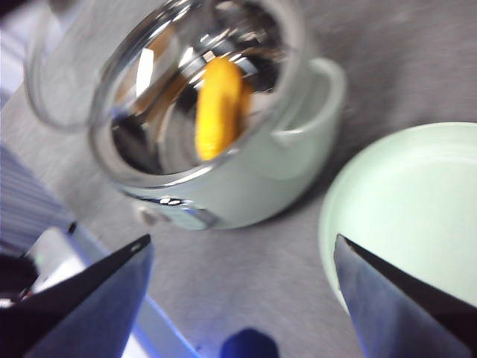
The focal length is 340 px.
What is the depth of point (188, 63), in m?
0.418
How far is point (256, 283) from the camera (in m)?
0.350
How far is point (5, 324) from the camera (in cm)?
5.8
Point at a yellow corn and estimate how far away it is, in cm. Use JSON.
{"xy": [216, 107], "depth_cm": 35.1}
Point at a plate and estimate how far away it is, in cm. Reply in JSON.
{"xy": [417, 208], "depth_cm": 30.0}
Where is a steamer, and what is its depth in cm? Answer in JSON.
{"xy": [246, 180], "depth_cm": 27.4}
